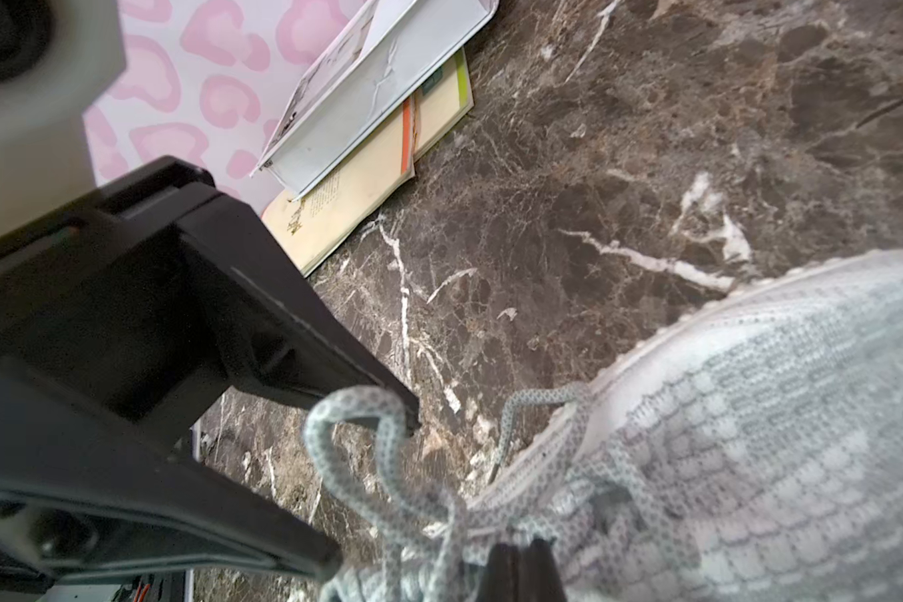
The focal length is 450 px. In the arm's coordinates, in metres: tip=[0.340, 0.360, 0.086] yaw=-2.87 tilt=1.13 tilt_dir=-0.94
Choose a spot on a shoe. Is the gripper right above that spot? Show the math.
Shoe: at (816, 493)
Spot straight below the gripper: (651, 584)
Offset right in the image ≈ 0.056 m
Offset up in the image ≈ 0.014 m
Image right, in the arm's axes = (cos(yaw), sin(yaw)) = (cos(-2.87), sin(-2.87)) = (-0.963, -0.268)
Image up, in the arm's axes = (-sin(yaw), cos(yaw)) = (0.268, -0.963)
Move = offset right × image right + offset up × image up = 0.056 × (-0.963, -0.268) + 0.014 × (0.268, -0.963) = (-0.050, -0.028) m
Goal = tip + move = (0.340, 0.360) + (-0.050, -0.028) = (0.290, 0.332) m
Distance to move = √((-0.050)² + (-0.028)²) = 0.057 m
Lined up (within 0.02 m)? 0.057 ≥ 0.02, so no
